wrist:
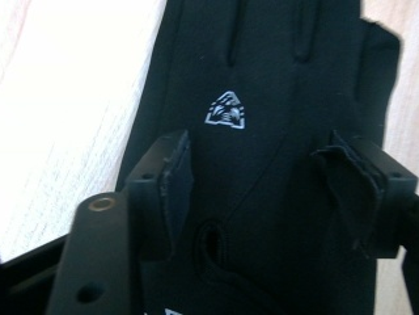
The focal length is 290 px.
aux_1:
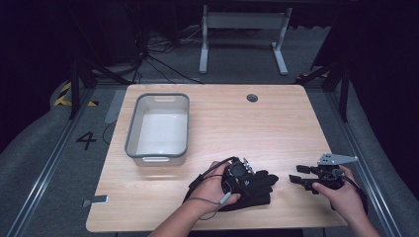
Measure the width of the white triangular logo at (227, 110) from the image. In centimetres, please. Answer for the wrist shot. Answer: 1.2 centimetres
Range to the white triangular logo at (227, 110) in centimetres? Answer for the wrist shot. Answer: 10.4 centimetres
